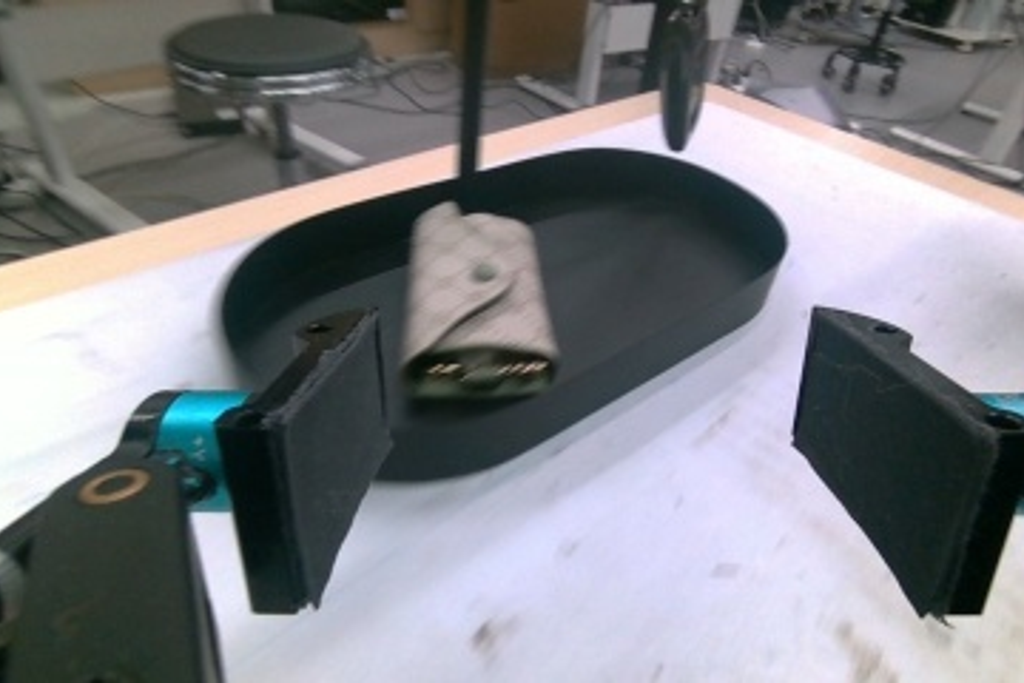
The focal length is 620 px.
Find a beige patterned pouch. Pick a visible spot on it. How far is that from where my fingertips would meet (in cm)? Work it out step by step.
Where the fingertips would meet: pixel (590, 382), depth ≈ 11.4 cm
Beige patterned pouch: pixel (482, 351), depth ≈ 23.6 cm
Forward = object depth − fingertip depth = 23.6 − 11.4 = 12.2 cm
Right of the fingertips ≈ -3.1 cm
Down from the fingertips ≈ -0.4 cm
Total distance = √(forward² + right² + down²) = √(12.2² + (-3.1)² + (-0.4)²) = 12.6 cm
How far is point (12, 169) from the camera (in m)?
1.507
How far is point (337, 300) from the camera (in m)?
0.296
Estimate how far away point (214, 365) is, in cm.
25.8
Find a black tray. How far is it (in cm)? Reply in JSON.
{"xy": [661, 243], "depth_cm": 37.0}
